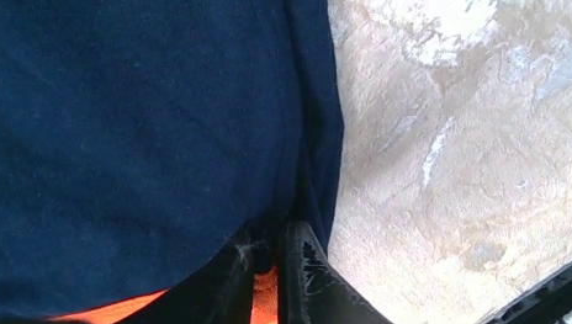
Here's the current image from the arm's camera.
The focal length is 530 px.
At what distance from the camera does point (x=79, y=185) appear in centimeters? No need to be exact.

14

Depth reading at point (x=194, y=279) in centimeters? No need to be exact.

10

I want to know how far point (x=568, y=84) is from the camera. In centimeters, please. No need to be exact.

13

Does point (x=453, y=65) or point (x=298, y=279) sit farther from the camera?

point (x=453, y=65)

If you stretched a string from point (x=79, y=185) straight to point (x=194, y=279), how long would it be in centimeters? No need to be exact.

6

